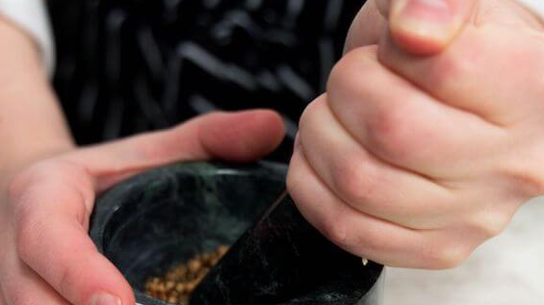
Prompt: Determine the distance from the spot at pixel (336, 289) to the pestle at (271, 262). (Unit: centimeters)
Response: 3.5 cm

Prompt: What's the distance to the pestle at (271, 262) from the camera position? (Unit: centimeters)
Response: 56.4 cm

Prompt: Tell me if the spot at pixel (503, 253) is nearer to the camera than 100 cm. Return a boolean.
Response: True

